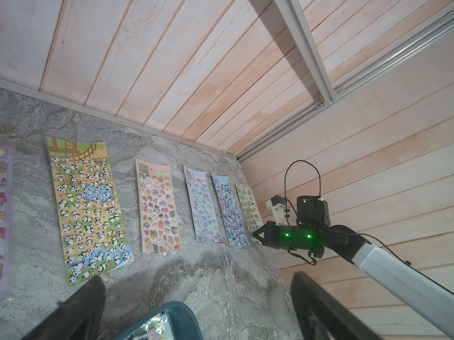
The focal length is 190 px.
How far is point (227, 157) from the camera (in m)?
0.735
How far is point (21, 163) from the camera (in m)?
0.275
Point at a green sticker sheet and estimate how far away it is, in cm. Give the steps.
Location: (92, 228)
Edges: (81, 143), (100, 274)
Size in pixels = sqrt((100 - 81)^2 + (274 - 143)^2) = 132 px
True size: about 21.2 cm
Depth = focal length * true size / size in pixels = 190 * 21.2 / 132 = 30.5 cm
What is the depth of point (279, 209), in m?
0.561
